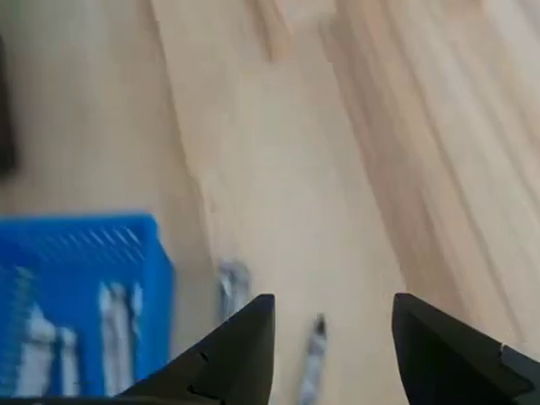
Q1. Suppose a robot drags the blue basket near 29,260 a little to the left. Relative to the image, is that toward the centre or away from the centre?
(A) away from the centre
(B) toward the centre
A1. (A)

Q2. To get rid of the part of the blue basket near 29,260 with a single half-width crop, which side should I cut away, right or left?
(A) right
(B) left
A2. (B)

